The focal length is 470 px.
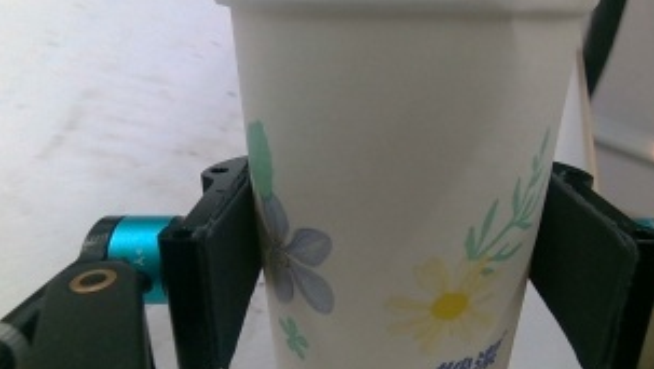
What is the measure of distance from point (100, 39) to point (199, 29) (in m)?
0.056

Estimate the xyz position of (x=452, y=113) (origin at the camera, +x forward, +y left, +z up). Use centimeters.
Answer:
(6.4, -1.7, 1.0)

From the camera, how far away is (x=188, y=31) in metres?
0.288

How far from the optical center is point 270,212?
0.084m

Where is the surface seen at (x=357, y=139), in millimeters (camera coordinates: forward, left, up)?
(67, -4, 6)

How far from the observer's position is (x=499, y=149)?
68mm

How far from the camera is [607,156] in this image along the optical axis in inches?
43.75

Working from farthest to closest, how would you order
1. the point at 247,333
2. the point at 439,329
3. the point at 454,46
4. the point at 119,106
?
the point at 119,106, the point at 247,333, the point at 439,329, the point at 454,46

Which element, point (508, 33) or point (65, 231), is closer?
point (508, 33)

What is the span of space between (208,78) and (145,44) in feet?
0.152

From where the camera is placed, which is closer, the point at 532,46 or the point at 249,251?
the point at 532,46

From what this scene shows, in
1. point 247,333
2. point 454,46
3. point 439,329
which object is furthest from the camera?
point 247,333

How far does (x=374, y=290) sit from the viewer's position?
0.078m

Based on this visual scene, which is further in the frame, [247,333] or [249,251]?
[247,333]

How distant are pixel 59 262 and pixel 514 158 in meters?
0.185

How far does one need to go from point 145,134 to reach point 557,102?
0.677 ft

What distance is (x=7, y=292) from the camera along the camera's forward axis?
0.183 m

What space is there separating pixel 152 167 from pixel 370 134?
0.181 m

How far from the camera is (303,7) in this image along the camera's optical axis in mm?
63

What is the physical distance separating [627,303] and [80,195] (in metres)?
0.210

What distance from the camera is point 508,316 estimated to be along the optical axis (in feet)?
0.286

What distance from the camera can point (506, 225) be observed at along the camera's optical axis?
0.248ft

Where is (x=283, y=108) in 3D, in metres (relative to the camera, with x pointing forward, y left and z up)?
(0.071, 0.006, 0.011)
